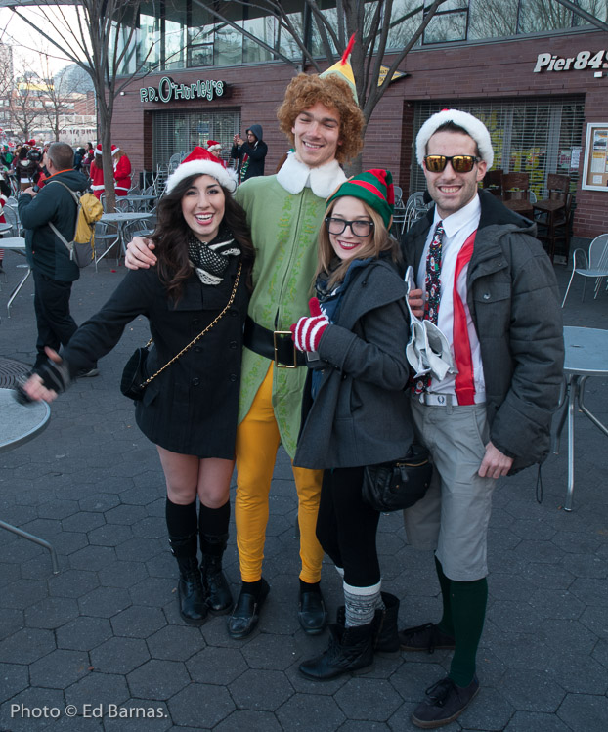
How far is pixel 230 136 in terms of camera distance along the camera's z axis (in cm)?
1933

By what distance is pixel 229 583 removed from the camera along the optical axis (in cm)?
305

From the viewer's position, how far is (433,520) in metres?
2.37

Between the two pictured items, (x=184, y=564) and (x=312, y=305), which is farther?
(x=184, y=564)

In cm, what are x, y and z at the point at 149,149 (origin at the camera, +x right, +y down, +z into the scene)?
(-475, -665, 2091)

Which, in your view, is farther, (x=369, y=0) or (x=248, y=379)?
(x=369, y=0)

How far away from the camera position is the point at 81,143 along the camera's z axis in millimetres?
47188

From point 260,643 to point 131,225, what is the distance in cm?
906

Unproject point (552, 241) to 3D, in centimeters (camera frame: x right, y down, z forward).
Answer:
(403, -201, 1105)

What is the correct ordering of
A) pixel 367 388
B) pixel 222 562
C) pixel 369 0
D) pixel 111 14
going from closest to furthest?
pixel 367 388 → pixel 222 562 → pixel 111 14 → pixel 369 0

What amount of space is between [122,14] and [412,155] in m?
6.64

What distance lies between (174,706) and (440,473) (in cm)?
120

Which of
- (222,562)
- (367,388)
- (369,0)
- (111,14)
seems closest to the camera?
(367,388)

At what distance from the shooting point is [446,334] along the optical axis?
6.95 feet

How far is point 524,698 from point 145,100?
816 inches

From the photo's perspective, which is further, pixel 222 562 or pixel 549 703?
pixel 222 562

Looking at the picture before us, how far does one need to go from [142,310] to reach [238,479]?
2.48 feet

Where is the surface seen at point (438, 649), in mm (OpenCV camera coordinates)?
(517, 1090, 2621)

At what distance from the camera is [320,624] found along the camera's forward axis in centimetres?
271

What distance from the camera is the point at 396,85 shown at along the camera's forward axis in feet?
47.8

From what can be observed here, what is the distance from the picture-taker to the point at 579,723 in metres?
2.28

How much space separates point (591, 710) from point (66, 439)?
11.6ft

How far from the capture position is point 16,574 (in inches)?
121
